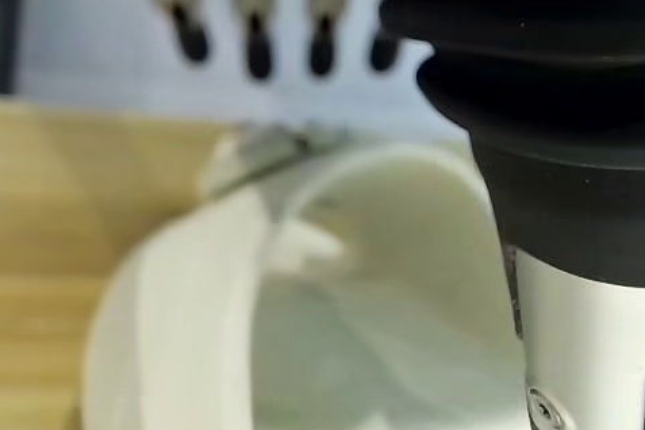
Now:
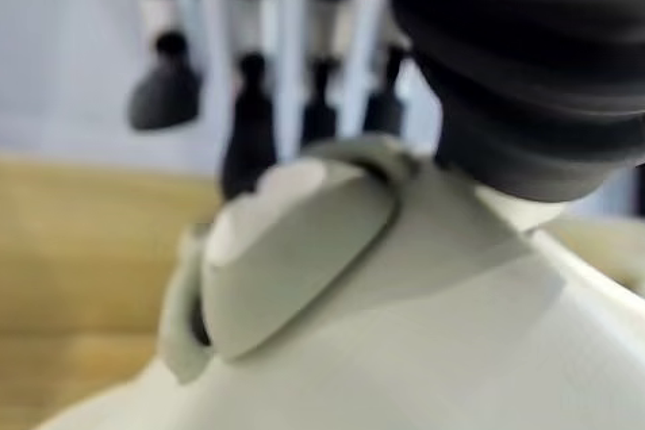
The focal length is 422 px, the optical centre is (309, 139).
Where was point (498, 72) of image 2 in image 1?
on the gripper
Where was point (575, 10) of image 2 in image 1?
on the gripper
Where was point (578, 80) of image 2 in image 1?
on the gripper
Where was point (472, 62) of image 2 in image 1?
on the gripper
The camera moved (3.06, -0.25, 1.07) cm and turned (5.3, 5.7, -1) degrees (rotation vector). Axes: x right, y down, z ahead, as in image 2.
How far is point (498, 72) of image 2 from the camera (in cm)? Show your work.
Same point in image 1: it moves with the camera, so can't triangulate
Depth ~ 7.2 cm
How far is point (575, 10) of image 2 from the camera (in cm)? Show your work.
Same point in image 1: it moves with the camera, so can't triangulate
Depth ~ 6.2 cm
